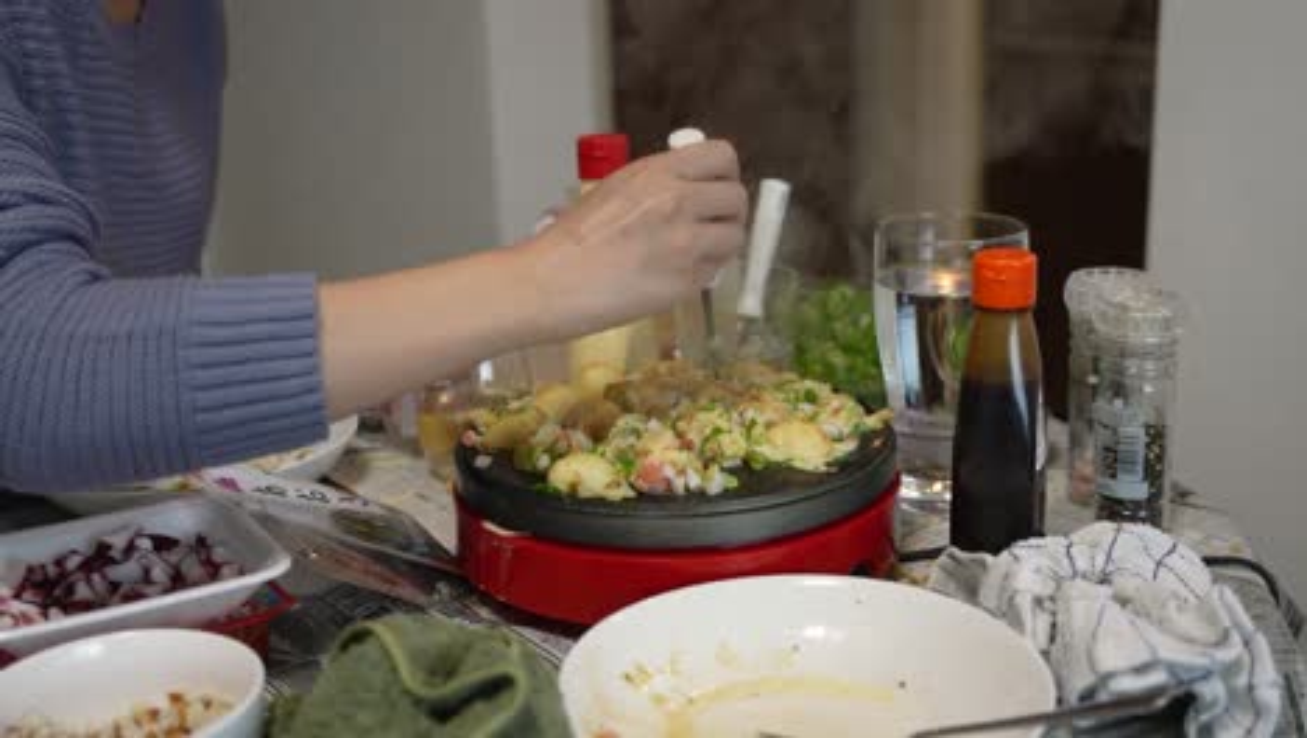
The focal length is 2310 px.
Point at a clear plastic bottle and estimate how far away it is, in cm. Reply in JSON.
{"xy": [1135, 401], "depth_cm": 124.7}
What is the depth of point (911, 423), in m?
1.386
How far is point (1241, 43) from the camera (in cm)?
166.7
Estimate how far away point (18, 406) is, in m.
1.107
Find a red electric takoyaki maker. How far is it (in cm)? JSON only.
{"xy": [668, 535], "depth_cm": 115.3}
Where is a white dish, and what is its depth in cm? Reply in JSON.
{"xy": [182, 485], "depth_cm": 130.3}
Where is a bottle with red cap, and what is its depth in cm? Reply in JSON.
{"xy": [998, 409], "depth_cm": 119.0}
